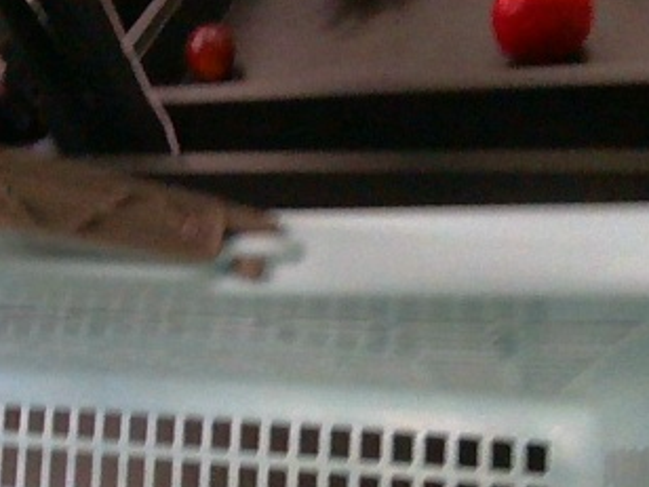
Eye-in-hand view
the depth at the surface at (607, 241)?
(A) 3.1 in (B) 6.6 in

(B) 6.6 in

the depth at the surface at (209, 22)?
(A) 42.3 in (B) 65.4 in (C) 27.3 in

(A) 42.3 in

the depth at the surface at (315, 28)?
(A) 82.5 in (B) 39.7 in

(B) 39.7 in

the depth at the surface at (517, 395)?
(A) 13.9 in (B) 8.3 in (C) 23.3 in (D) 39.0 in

(A) 13.9 in

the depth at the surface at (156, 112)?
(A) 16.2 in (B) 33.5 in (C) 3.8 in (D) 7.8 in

(B) 33.5 in

